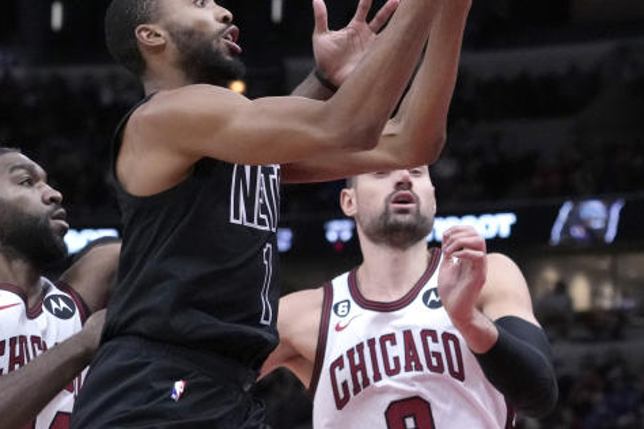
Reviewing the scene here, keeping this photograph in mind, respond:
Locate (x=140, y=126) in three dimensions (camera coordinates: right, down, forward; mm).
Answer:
(-466, -225, 4827)

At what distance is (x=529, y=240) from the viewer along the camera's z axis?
28872 mm

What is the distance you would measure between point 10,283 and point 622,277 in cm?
2564

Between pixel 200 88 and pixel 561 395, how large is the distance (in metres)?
19.2

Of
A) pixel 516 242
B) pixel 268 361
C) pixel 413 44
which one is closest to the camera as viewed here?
pixel 413 44

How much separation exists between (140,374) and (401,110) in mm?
1134

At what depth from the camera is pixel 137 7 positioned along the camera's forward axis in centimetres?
505

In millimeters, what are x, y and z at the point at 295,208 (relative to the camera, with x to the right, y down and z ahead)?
(-429, -99, 30453)

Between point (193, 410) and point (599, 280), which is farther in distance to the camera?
point (599, 280)

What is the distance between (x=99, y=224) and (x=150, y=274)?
25.5 meters

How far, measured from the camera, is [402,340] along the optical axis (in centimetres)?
639

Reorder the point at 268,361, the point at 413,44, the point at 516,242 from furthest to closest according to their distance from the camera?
1. the point at 516,242
2. the point at 268,361
3. the point at 413,44

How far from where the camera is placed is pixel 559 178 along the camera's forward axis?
29.4 meters

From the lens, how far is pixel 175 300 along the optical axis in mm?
4754

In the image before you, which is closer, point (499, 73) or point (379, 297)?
point (379, 297)

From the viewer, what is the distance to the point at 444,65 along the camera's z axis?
5.02 meters

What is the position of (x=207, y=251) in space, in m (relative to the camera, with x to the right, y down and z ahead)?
(-0.29, 0.10, 4.81)

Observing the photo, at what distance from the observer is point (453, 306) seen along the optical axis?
5625 millimetres

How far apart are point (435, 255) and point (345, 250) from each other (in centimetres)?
2345

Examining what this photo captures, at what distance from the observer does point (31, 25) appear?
36.1 metres

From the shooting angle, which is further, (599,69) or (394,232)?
(599,69)

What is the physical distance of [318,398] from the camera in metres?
6.44

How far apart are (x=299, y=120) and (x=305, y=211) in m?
25.6
